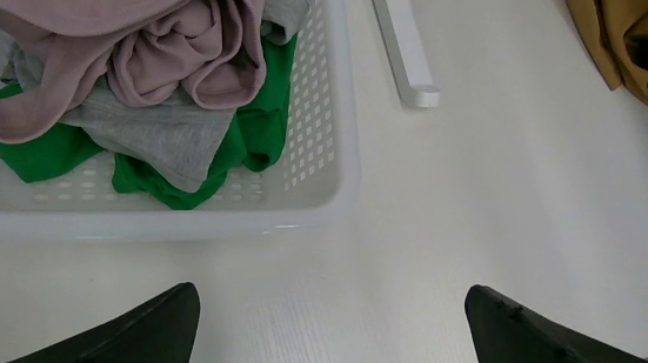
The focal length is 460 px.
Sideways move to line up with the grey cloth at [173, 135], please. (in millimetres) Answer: 109 left
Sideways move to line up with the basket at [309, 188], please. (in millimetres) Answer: 22 left
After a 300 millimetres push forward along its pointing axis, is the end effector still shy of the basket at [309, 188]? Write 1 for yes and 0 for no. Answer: 0
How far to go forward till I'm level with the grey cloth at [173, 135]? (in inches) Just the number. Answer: 6.3
